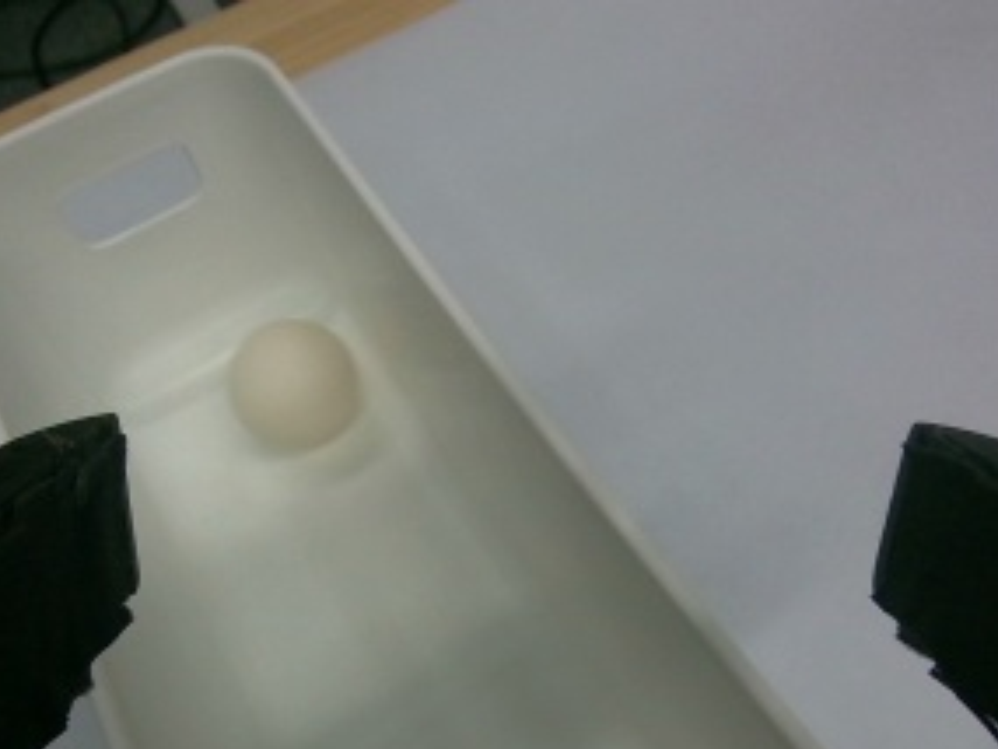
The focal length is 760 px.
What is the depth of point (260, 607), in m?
0.23
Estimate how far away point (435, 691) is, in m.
0.21
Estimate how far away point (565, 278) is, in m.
0.27
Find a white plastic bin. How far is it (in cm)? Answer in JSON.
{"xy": [411, 663], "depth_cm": 21.8}
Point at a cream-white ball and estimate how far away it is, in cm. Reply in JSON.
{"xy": [292, 372], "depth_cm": 24.1}
